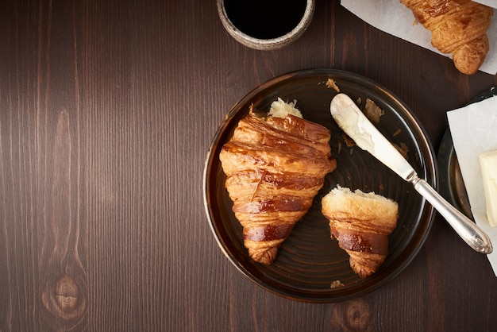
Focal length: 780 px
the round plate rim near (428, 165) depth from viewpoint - 66 cm
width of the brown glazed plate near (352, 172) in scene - 20 cm
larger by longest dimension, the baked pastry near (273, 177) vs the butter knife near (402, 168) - The butter knife
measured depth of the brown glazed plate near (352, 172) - 67 cm
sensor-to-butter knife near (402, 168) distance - 64 cm
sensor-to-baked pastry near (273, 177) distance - 62 cm
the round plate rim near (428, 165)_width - 20 cm
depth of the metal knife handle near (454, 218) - 62 cm
